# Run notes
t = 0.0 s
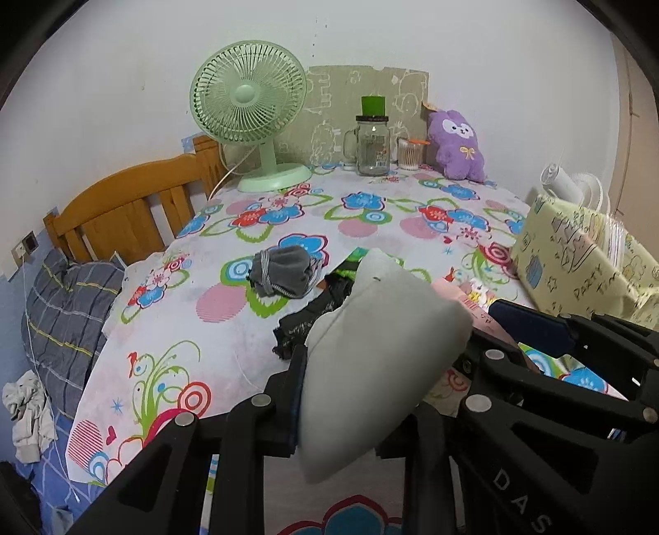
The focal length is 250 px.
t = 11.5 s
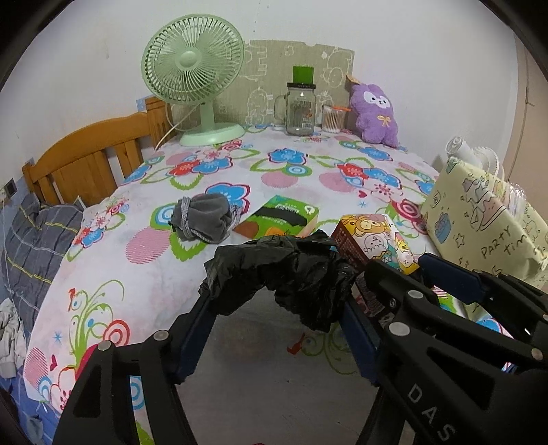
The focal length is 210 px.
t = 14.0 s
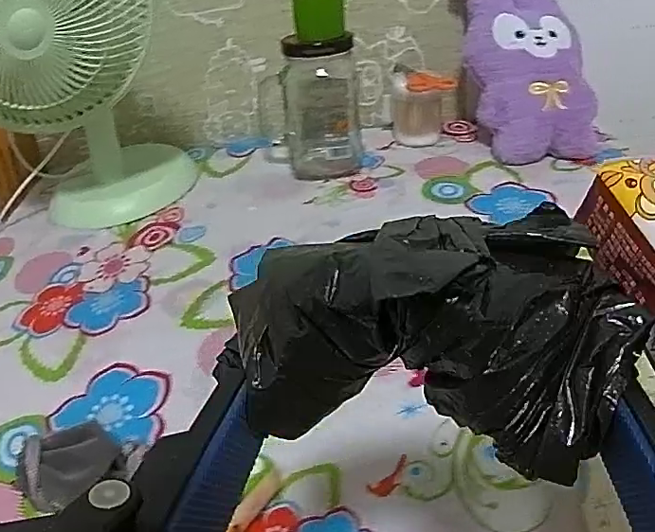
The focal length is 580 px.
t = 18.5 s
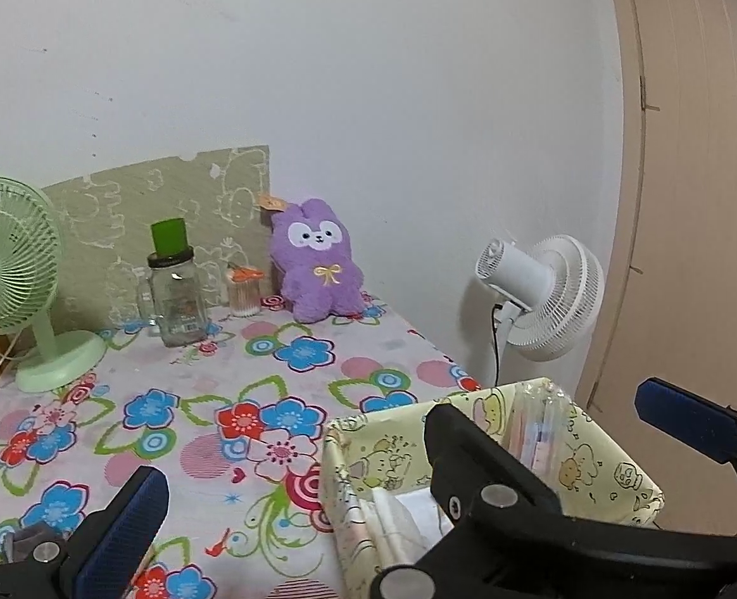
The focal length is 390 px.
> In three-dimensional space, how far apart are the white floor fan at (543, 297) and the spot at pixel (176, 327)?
roughly 69.5 cm
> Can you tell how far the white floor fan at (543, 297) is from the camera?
roughly 76.7 cm
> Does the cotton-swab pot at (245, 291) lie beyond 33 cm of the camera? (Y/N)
Y
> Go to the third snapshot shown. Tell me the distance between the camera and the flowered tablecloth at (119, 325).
roughly 41.9 cm
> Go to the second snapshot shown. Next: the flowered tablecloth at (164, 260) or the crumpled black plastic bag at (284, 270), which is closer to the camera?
the crumpled black plastic bag
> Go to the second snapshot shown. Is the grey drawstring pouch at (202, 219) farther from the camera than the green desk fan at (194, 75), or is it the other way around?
the green desk fan
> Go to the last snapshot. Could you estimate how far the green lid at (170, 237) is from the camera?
roughly 49.6 cm
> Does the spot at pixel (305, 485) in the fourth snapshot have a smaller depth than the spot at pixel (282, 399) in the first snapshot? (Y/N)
N
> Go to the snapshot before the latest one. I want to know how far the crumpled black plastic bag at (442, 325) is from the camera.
roughly 10.0 cm
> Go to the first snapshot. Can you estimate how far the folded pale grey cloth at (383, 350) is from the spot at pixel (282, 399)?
roughly 4.0 cm
